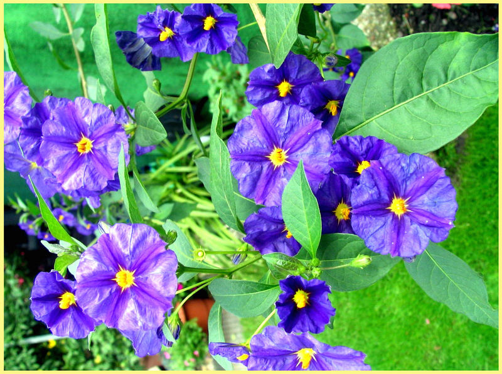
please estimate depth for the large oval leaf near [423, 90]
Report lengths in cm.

The large oval leaf near [423, 90] is at a depth of 22.4 centimeters.

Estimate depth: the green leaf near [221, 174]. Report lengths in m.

The distance from the camera to the green leaf near [221, 174] is 0.227 meters.

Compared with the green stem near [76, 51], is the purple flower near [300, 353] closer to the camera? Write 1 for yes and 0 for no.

1

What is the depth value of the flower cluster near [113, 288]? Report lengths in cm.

Measured from the camera, the flower cluster near [113, 288] is 21.8 centimeters away.

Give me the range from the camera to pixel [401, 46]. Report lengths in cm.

The distance between the lens and pixel [401, 46] is 22.3 centimeters.

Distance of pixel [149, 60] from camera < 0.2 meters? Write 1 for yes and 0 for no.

0

